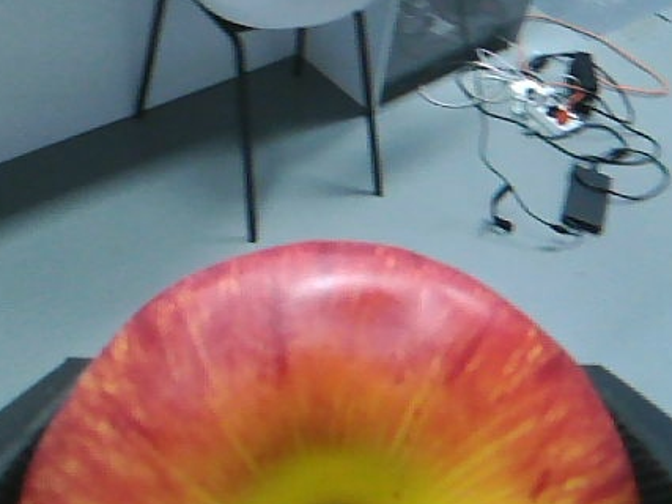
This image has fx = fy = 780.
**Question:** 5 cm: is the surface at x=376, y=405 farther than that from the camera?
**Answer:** Yes

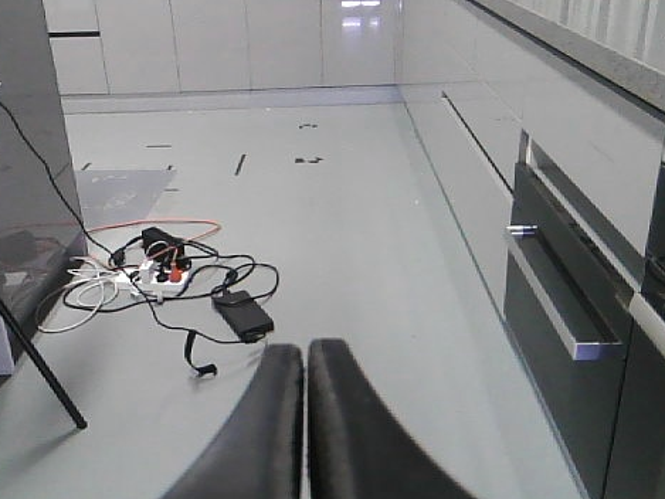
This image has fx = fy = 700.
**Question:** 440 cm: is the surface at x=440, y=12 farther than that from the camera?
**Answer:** No

